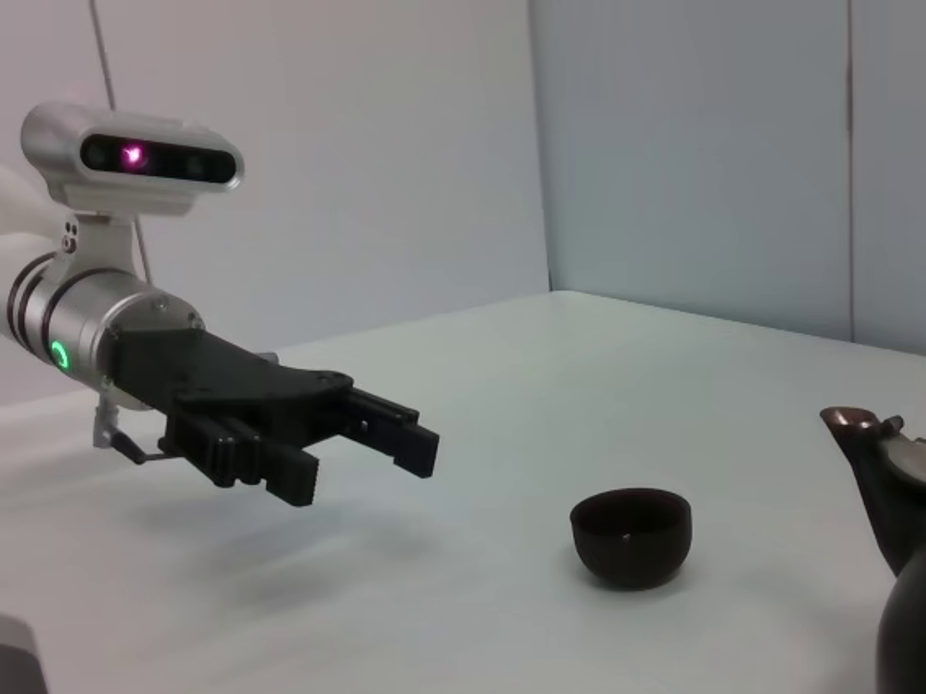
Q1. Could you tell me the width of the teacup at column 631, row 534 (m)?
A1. The teacup at column 631, row 534: about 0.049 meters.

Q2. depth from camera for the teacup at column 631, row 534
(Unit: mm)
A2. Depth: 431 millimeters.

